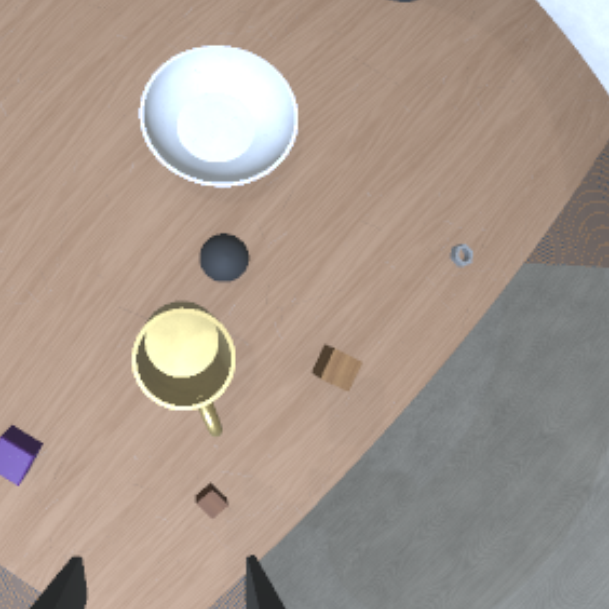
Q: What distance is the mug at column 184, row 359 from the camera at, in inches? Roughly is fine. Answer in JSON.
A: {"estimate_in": 16}
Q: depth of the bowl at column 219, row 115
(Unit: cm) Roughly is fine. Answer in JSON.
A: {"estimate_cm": 40}
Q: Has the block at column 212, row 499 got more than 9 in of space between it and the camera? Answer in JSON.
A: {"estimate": true}
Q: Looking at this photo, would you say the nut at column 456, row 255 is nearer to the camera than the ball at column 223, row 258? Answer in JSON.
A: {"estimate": false}
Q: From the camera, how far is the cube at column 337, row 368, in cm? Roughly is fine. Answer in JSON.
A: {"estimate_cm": 41}
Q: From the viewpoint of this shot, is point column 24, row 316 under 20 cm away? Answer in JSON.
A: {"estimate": false}
